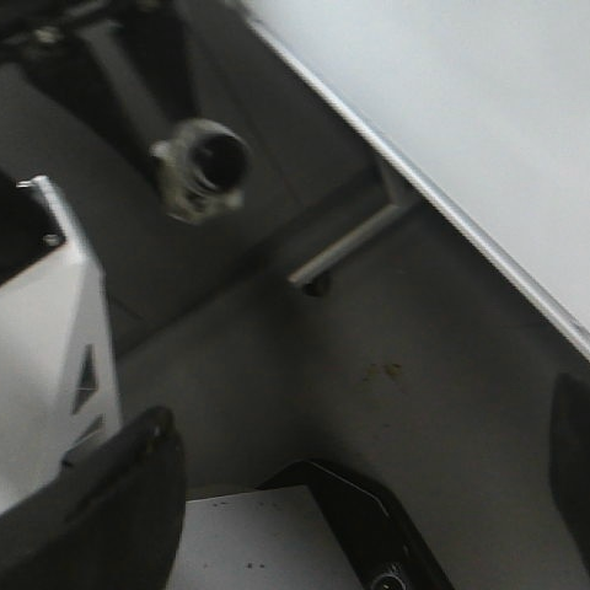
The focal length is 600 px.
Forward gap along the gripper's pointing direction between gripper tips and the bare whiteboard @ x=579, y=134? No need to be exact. 12 in
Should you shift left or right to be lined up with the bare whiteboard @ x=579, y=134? Right
